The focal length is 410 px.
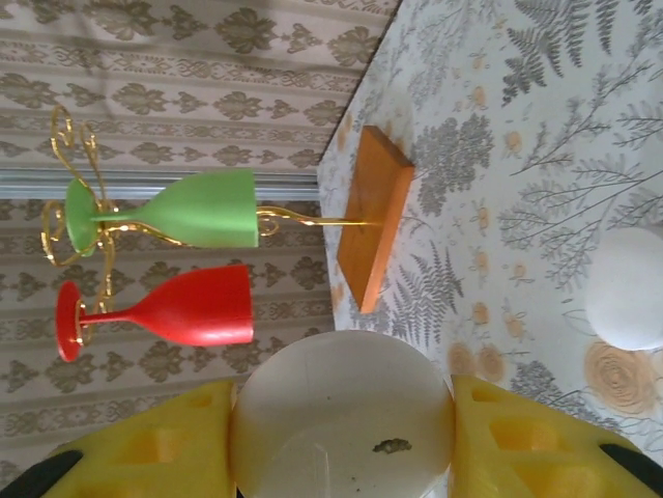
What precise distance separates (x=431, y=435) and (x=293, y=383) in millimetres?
28

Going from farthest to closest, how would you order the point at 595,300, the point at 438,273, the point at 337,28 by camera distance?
the point at 337,28 → the point at 438,273 → the point at 595,300

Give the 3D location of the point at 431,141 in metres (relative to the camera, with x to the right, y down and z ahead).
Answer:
(0.094, -0.104, 0.392)

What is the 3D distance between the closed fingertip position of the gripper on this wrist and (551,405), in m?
0.231

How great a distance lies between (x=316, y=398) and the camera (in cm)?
7.7

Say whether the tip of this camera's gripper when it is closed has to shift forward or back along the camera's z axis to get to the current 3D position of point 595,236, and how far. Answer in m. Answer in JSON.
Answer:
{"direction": "forward", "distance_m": 0.137}

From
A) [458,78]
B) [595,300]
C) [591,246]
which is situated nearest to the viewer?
[595,300]

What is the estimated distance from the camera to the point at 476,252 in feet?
1.092

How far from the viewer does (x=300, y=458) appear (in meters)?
0.075

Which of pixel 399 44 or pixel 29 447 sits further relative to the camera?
pixel 29 447

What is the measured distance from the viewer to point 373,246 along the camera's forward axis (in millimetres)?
490

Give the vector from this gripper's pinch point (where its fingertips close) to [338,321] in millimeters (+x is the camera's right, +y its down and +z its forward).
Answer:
(5, 86, 591)

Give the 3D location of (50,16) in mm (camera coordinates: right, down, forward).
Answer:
(-302, -247, 425)

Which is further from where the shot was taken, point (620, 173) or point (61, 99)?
point (61, 99)

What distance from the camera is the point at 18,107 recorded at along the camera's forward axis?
54.7 cm

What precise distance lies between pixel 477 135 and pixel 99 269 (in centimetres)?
65.6

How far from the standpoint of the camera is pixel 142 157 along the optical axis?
2.302 feet

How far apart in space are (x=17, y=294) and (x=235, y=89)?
489 millimetres

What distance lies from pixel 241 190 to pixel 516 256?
0.249m

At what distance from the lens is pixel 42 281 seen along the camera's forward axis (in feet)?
2.194

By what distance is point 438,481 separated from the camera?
8.0cm

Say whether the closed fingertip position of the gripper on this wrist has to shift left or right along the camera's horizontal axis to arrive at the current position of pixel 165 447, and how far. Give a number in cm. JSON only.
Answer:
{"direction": "left", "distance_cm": 3.2}

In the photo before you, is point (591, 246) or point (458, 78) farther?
point (458, 78)

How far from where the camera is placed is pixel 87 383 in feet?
2.111

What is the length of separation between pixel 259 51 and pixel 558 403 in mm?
489

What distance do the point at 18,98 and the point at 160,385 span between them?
469mm

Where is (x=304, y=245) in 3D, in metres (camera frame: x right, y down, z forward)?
(-0.062, -0.007, 0.822)
